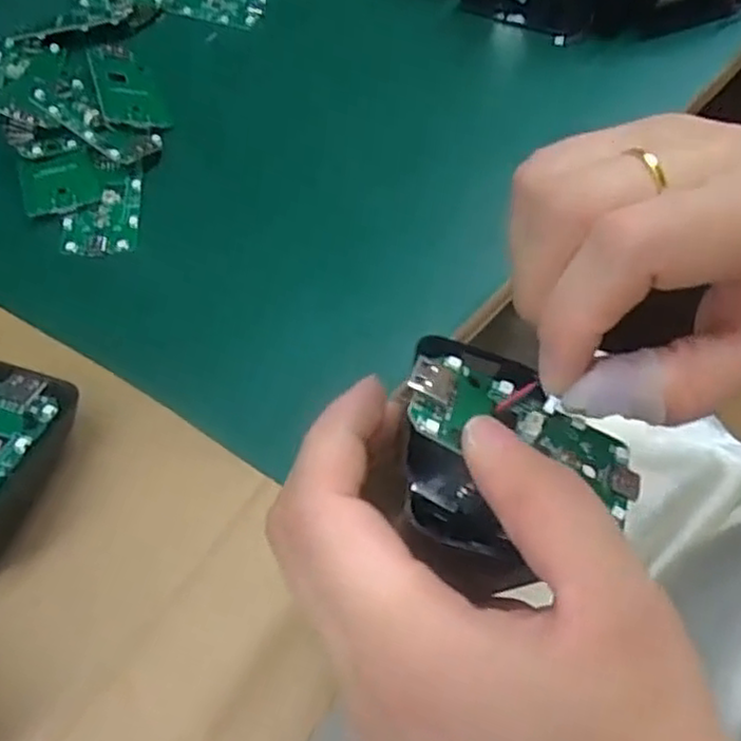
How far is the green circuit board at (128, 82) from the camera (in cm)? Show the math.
Endpoints: (116, 45), (140, 129)
Real size ~ 4.3 cm
Size in the image = sqrt((140 - 116)**2 + (129 - 45)**2) = 87 px
Focal length ~ 730 px
Depth = focal length * real size / size in the image = 730 * 4.3 / 87 = 36.1 cm
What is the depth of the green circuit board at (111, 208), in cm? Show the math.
Endpoints: (113, 170), (112, 254)
Real size ~ 3.7 cm
Size in the image = sqrt((113 - 112)**2 + (254 - 170)**2) = 84 px
Depth = focal length * real size / size in the image = 730 * 3.7 / 84 = 32.2 cm
